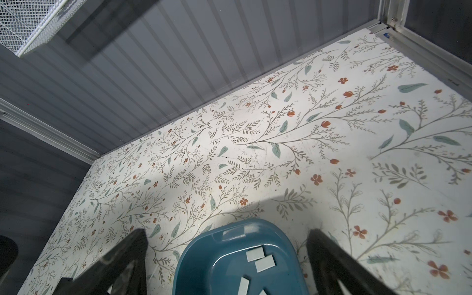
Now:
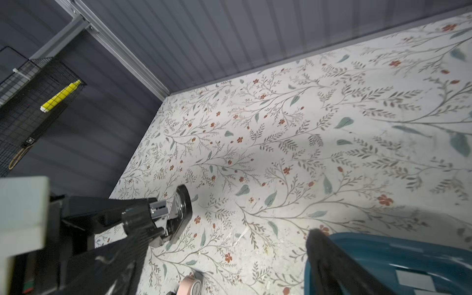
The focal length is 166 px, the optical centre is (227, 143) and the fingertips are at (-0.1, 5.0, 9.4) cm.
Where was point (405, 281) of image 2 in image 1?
[250, 257]
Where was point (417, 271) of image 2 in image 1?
[257, 247]
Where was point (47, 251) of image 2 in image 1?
out of view
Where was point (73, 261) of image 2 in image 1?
out of view
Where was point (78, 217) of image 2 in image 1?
out of view
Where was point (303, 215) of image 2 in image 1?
[197, 235]
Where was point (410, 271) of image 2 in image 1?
[253, 248]
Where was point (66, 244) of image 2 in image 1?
out of view
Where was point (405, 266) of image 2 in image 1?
[249, 246]
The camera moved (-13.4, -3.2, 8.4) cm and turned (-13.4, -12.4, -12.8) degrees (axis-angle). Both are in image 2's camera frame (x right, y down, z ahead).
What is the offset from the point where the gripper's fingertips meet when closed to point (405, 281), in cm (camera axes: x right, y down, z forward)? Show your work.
In image 1: (250, 257)
Lens distortion: small
With the camera's turn undone = (250, 257) rotated by (13.4, 12.4, 12.8) degrees = (263, 216)
Disparity in x = 263 - 405 = -142 px
Pixels from centre = 263 - 227 = 36 px
Depth = (focal length * move right - pixels from centre * move ahead) / disparity = (166 * (-13.4) - 36 * 8.4) / (-142) = (-2224.4 - 302.4) / (-142) = -2526.8 / (-142) = 17.8 cm
Right of the camera ≈ 19.2 cm
Down from the camera ≈ 13.8 cm
Offset = (right, down, depth) - fingertips = (19.2, 13.8, 17.8) - (-0.1, 5.0, 9.4) = (19.3, 8.8, 8.4) cm
Between the fingers? no
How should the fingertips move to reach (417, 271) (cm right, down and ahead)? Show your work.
In image 1: (257, 247)
Lens distortion: small
With the camera's turn undone = (257, 247) rotated by (13.4, 12.4, 12.8) degrees = (272, 210)
Disparity in x = 272 - 417 = -145 px
Pixels from centre = 272 - 227 = 45 px
Depth = (focal length * move right - pixels from centre * move ahead) / disparity = (166 * (-13.4) - 45 * 8.4) / (-145) = (-2224.4 - 378) / (-145) = -2602.4 / (-145) = 17.9 cm
Right of the camera ≈ 20.6 cm
Down from the camera ≈ 12.9 cm
Offset = (right, down, depth) - fingertips = (20.6, 12.9, 17.9) - (-0.1, 5.0, 9.4) = (20.7, 7.9, 8.5) cm
Between the fingers? no
